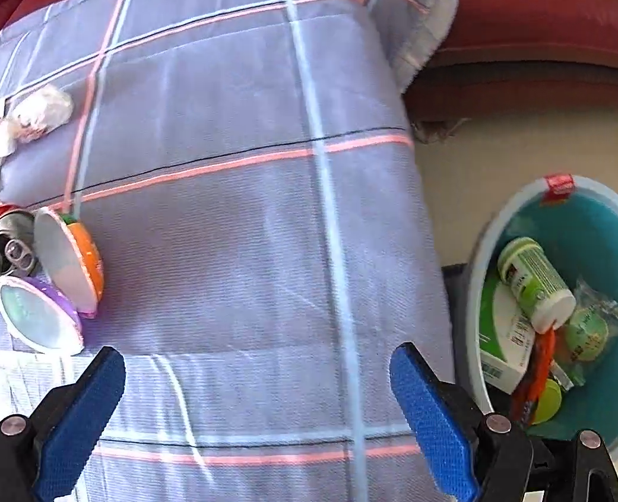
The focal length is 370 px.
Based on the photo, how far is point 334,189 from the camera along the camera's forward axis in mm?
192

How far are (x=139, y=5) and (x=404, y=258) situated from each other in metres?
0.34

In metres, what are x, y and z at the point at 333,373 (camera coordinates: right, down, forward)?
(0.012, 0.057, 0.165)

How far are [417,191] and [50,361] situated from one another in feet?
0.78

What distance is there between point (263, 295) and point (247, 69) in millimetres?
154

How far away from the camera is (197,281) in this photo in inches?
7.22

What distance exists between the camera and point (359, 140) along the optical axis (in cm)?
19.9

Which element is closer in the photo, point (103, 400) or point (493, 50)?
point (103, 400)

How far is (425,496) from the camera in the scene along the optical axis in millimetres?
142

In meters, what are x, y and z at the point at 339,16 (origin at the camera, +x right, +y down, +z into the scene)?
(0.029, -0.174, 0.232)

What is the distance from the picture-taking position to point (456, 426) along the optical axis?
75mm

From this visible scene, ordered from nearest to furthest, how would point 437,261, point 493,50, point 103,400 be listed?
point 103,400, point 437,261, point 493,50

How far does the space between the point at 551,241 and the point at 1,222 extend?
449 millimetres

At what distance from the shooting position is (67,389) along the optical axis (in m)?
0.08

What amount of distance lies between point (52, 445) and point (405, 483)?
152 mm

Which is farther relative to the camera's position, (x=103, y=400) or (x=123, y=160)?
(x=123, y=160)

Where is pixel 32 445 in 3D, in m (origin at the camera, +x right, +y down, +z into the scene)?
(-0.060, 0.045, 0.056)

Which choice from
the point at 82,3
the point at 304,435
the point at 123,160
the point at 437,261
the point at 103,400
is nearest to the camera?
the point at 103,400

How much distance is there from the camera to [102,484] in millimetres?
152

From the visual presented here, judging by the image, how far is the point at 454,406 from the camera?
0.08m

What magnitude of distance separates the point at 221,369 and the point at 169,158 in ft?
0.43

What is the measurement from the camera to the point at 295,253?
0.18m
